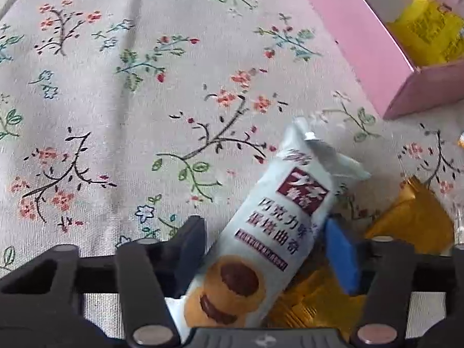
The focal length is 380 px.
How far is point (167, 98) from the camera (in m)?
0.20
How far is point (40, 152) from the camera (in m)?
0.18
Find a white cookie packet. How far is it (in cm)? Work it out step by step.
Location: (268, 238)
Edge pixels: (230, 220), (297, 270)
Size in the image = √((297 − 230)² + (270 − 220)²) = 84 px
Physical size ≈ 3.2 cm
Depth = focal length × physical size ÷ size in the image = 380 × 3.2 ÷ 84 = 14.5 cm
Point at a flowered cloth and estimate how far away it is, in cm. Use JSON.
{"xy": [109, 74], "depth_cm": 20.7}
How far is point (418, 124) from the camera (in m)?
0.21
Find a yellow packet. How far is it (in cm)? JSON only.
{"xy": [433, 36], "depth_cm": 22.2}
